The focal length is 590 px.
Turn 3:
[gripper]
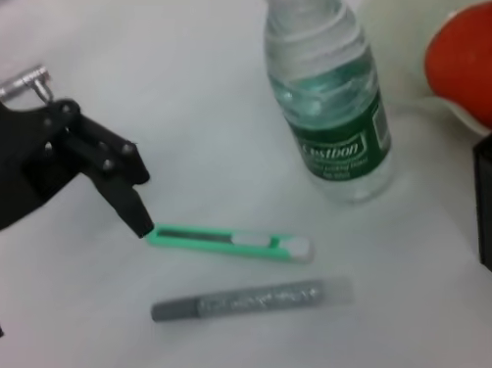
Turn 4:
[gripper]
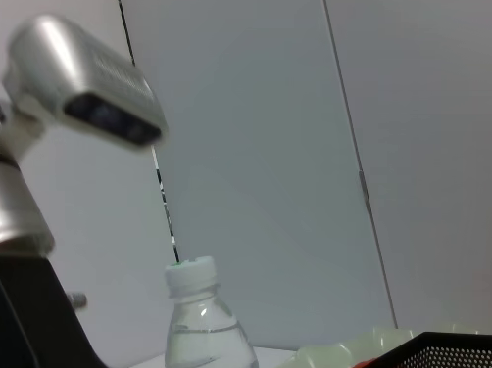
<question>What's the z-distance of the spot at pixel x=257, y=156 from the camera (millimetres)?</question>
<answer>Relative to the camera, the spot at pixel x=257, y=156 sits at a depth of 765 millimeters.</answer>
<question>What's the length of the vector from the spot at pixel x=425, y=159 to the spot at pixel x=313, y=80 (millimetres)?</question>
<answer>Taking depth into account, the spot at pixel x=425, y=159 and the spot at pixel x=313, y=80 are 165 millimeters apart.</answer>
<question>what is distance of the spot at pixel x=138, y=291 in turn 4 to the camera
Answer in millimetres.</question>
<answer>The spot at pixel x=138, y=291 in turn 4 lies at roughly 914 millimeters from the camera.</answer>
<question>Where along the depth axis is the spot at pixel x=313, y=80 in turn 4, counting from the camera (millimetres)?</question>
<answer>The photo places the spot at pixel x=313, y=80 in turn 4 at a depth of 671 millimeters.</answer>
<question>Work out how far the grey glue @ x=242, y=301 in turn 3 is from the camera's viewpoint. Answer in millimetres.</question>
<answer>Measured from the camera, the grey glue @ x=242, y=301 in turn 3 is 367 millimeters away.</answer>
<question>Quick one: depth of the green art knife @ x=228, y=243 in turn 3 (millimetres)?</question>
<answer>Along the camera's viewing axis, the green art knife @ x=228, y=243 in turn 3 is 400 millimeters out.</answer>
